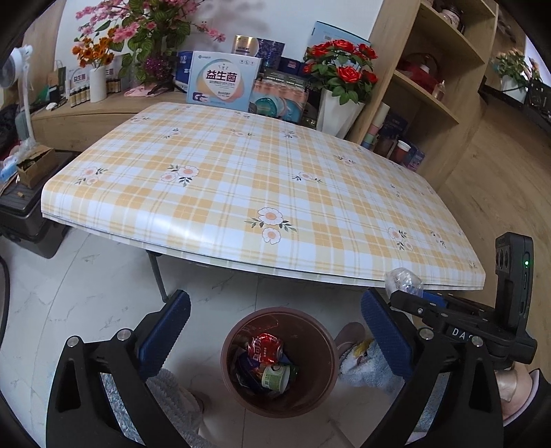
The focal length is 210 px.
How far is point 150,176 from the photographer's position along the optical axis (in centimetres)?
31.8

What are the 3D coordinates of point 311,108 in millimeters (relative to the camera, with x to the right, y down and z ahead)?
(178, -577, 884)

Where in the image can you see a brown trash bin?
[241, 389]

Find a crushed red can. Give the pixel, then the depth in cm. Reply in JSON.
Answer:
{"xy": [265, 348], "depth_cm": 53.5}

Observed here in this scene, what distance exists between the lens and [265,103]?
2.187ft

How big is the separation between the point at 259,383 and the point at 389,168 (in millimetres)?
828

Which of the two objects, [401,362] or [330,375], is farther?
[330,375]

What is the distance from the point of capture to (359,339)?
2.185 feet

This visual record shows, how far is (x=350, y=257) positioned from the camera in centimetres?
31.5

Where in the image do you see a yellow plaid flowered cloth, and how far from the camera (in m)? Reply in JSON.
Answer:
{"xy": [262, 193], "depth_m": 0.359}

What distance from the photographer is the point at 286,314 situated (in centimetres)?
47.0

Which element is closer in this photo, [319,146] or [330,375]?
[330,375]

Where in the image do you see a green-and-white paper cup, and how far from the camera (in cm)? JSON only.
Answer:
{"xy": [276, 376], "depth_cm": 45.2}

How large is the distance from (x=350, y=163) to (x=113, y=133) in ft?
2.20

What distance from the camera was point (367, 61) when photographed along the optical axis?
513 millimetres

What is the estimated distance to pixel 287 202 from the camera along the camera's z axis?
0.36 metres

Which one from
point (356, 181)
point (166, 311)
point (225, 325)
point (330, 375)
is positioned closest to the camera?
point (166, 311)

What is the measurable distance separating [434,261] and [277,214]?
1.218 feet

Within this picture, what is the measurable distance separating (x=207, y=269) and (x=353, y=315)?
2.052 feet

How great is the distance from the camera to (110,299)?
0.56 m

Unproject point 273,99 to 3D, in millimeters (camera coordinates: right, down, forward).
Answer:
(-2, -459, 654)
